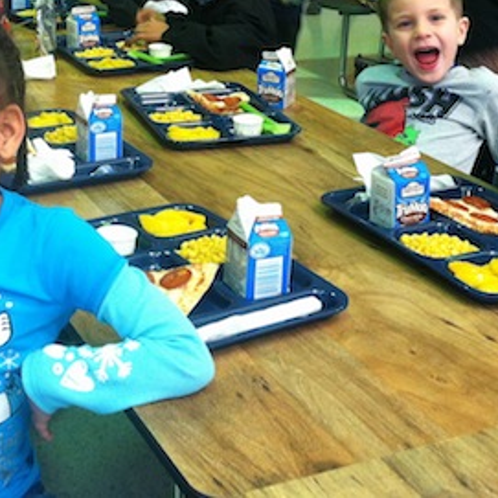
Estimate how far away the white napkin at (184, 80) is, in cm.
228.7
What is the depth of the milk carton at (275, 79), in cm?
218.9
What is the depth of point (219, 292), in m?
1.272
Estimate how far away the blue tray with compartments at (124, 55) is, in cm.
257.0
